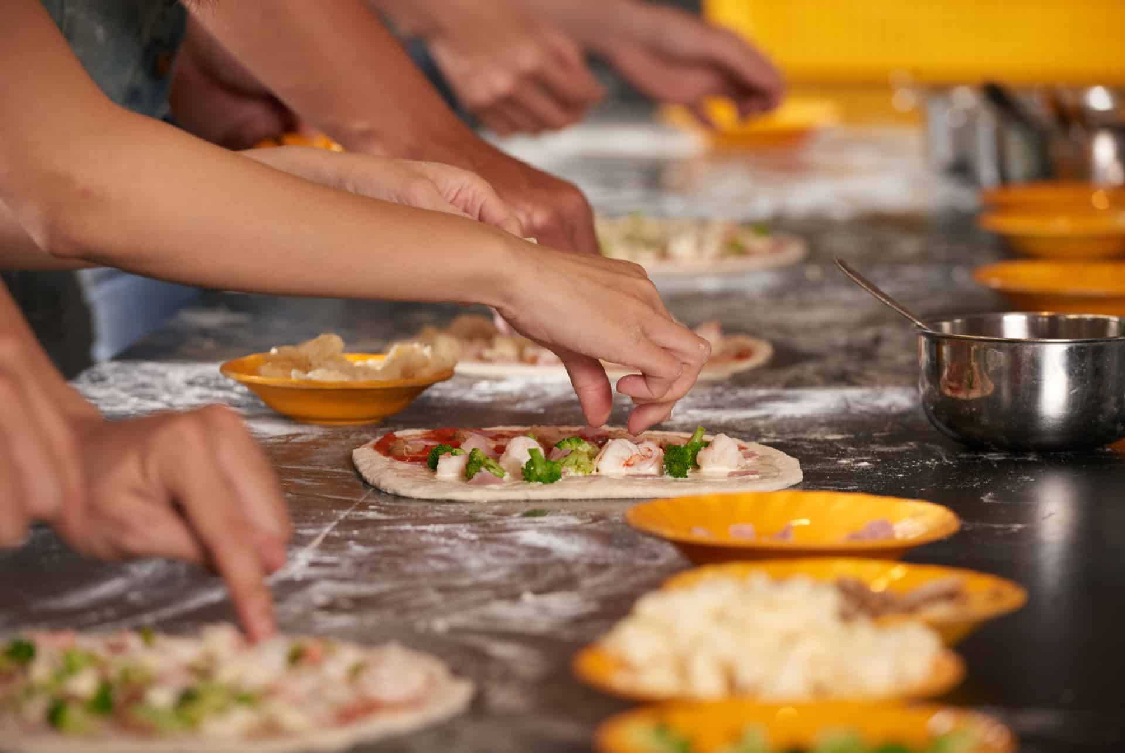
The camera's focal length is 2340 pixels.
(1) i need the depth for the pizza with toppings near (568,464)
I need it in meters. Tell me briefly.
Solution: Estimated at 1.3 m.
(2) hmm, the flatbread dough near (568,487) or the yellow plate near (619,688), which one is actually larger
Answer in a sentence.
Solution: I think the flatbread dough.
